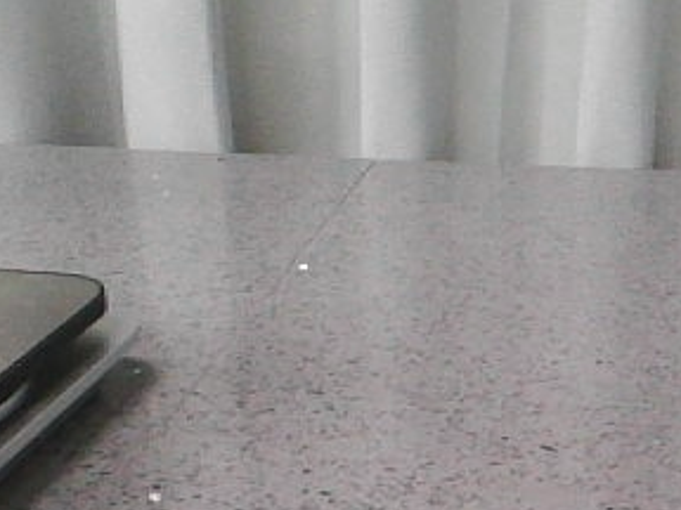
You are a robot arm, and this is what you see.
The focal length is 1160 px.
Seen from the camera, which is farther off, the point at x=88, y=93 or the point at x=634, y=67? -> The point at x=88, y=93 is the more distant one.
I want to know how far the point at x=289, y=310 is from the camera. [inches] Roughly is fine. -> It's about 19 in away.
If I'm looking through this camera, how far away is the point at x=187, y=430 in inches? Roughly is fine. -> Somewhere near 15 in.
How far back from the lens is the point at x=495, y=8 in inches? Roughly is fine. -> That's 29 in.
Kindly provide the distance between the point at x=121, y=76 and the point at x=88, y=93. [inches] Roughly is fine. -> 1 in
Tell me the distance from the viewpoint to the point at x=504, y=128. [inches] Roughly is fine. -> 29 in or so.
